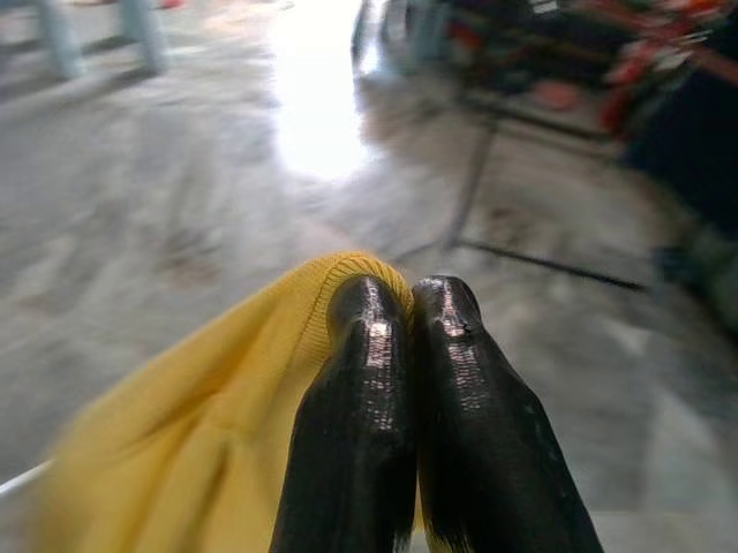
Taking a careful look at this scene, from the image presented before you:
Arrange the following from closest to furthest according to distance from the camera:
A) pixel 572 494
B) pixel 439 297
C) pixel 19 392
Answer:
pixel 572 494, pixel 439 297, pixel 19 392

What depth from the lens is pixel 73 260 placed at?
0.95 metres

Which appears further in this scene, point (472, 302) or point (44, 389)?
point (44, 389)

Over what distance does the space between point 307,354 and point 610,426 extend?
1.01 metres

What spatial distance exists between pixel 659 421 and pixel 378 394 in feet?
3.66

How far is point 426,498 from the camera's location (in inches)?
2.56

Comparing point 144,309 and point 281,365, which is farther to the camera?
point 144,309

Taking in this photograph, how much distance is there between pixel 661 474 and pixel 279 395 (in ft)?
3.40

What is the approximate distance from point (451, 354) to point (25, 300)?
3.494 ft

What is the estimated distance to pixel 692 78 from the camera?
0.84 metres

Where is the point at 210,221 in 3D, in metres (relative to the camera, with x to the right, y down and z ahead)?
(-0.379, -0.130, 1.096)

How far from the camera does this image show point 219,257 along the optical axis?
103.0cm

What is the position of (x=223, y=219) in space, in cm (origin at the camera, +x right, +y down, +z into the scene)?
(-35.3, -13.7, 111.1)

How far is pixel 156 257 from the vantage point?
1.00m

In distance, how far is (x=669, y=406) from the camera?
994 millimetres

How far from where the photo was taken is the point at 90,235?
100.1cm

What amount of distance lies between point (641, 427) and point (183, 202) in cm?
112.4

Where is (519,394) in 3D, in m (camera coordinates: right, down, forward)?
(0.020, 0.016, 0.063)

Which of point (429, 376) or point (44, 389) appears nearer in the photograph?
point (429, 376)

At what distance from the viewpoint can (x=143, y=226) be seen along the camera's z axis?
104.7 centimetres

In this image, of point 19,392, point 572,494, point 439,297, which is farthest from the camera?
point 19,392

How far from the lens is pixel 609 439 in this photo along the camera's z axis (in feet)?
3.00

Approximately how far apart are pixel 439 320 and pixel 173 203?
1.16 metres
